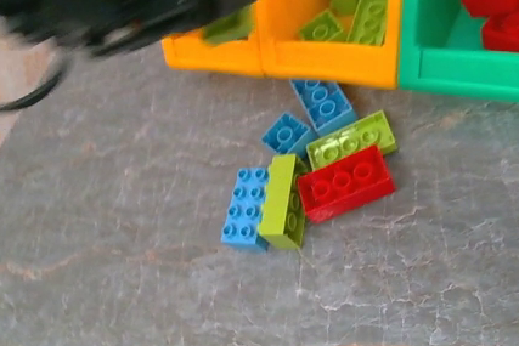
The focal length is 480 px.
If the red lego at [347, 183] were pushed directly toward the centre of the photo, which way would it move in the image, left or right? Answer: Left.
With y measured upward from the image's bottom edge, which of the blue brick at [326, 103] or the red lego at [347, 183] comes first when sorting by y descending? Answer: The blue brick.
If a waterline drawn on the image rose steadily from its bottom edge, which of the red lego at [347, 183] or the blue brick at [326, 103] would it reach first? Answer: The red lego.
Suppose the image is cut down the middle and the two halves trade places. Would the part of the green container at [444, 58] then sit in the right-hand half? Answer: No.
